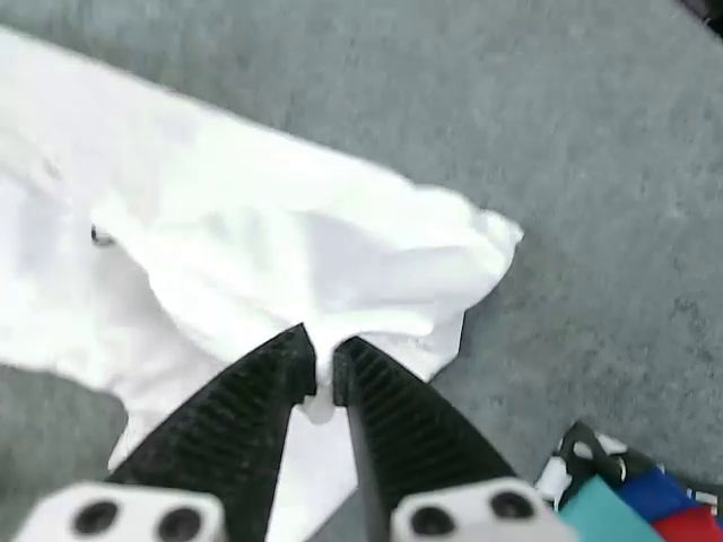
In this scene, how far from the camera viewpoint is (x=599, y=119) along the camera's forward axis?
30.7 cm

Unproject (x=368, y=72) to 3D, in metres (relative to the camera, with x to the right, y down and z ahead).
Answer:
(0.008, -0.111, 0.298)

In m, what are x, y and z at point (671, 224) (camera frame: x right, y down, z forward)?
(0.190, -0.024, 0.309)

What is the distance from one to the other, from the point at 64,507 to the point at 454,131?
0.273 metres

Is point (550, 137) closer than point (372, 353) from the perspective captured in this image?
No

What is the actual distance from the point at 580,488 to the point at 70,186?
32.0cm

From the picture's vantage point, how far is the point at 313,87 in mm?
296

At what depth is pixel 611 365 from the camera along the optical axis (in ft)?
0.998

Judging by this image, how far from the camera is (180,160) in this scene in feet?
0.904

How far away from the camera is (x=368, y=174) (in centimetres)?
28.5

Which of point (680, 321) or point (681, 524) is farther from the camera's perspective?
point (680, 321)

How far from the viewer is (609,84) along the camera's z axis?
309 mm

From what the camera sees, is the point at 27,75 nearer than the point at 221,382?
No

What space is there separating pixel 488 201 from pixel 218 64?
0.572ft

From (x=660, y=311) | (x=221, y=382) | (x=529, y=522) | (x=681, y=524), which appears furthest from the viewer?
(x=660, y=311)

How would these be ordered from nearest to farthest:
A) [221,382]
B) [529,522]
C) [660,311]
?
[529,522] → [221,382] → [660,311]

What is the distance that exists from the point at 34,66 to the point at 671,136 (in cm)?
37.1

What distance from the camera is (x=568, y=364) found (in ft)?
0.991

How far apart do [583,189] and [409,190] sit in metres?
0.109

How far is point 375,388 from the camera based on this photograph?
0.354ft

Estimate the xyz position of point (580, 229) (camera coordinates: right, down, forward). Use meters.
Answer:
(0.133, -0.021, 0.305)

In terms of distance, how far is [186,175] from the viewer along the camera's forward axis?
0.274 meters

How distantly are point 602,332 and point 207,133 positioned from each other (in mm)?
254
